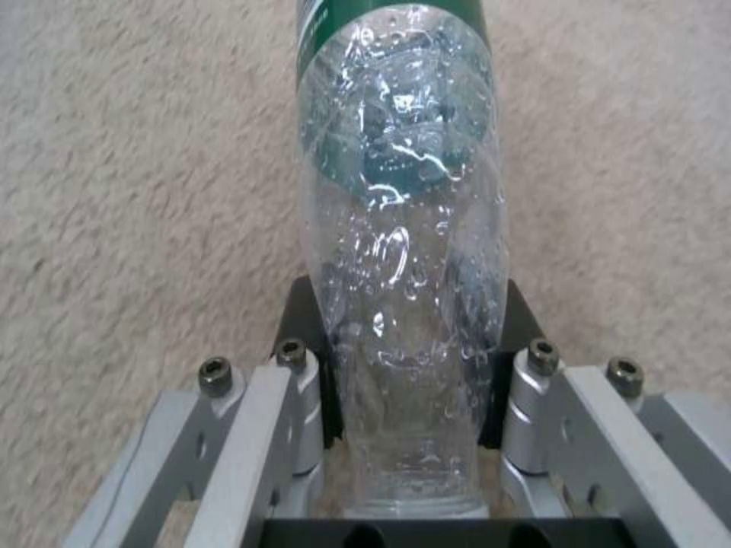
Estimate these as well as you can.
How far back from the lens is the bottle at (399,252)?
Answer: The camera's distance to the bottle at (399,252) comes out to 0.090 m.
Depth comparison between pixel (448,436) and pixel (567,129): which is farther?
Answer: Comparing pixel (448,436) with pixel (567,129), the object at greater depth is pixel (567,129).
Depth to pixel (90,134), please.
Answer: The distance from the camera to pixel (90,134) is 0.163 m.
Determine whether pixel (611,159) or pixel (681,438) is closer to the camera.
Answer: Looking at pixel (611,159) and pixel (681,438), what sits nearer the lens is pixel (681,438).
Give me the depth of pixel (266,181).
Answer: In this image, the depth of pixel (266,181) is roughly 0.161 m.
What is the depth value of pixel (196,191)?
Answer: Measured from the camera, pixel (196,191) is 0.157 m away.
I need the actual distance from the bottle at (399,252) to pixel (90,134), not the on-screen one.
Answer: Going straight from the bottle at (399,252) to pixel (90,134) covers 0.154 m.
